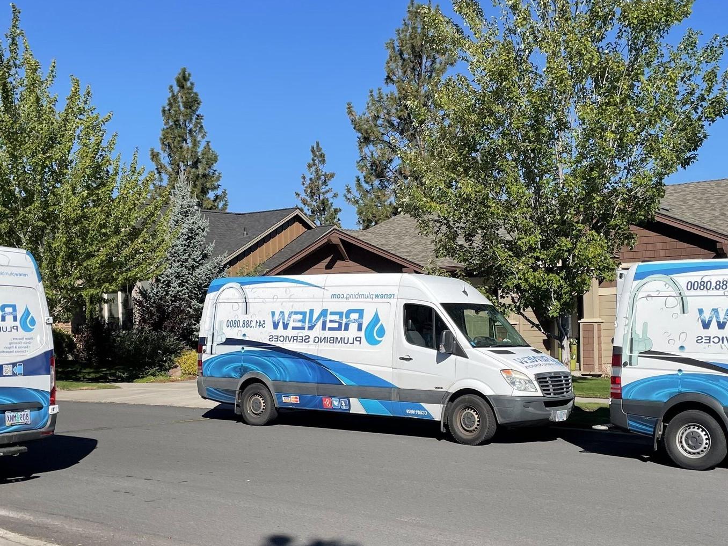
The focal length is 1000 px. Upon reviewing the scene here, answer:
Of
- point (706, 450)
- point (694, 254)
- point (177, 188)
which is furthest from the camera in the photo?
point (177, 188)

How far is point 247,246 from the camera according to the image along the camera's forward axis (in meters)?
39.3

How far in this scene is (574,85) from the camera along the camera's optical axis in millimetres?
17195

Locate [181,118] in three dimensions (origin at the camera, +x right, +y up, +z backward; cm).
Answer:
(-1075, 908, -6021)

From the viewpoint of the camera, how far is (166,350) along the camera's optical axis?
1248 inches

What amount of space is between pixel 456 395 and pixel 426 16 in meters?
7.27

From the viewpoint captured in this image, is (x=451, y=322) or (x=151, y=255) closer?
(x=451, y=322)

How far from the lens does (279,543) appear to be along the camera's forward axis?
8.17m

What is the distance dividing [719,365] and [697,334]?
0.48 metres

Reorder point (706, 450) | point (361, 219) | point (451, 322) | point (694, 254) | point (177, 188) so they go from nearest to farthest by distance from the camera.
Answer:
point (706, 450)
point (451, 322)
point (694, 254)
point (177, 188)
point (361, 219)

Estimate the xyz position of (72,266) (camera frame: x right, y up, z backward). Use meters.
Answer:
(-7.20, 0.14, -25.02)

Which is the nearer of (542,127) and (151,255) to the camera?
(542,127)

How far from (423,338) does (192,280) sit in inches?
730

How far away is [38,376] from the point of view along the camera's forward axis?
37.5 ft

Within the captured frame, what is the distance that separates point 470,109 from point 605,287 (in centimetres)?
988

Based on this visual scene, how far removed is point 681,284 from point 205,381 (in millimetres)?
8865

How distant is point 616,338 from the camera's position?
13211 millimetres

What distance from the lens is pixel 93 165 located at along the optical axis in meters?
25.7

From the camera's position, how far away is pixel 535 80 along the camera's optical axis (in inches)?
693

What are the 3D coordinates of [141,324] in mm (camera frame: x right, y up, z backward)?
(-7150, -1657, -32354)

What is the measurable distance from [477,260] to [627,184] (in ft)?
10.2

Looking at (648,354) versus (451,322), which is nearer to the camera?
(648,354)

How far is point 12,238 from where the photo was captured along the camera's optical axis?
24.8 meters
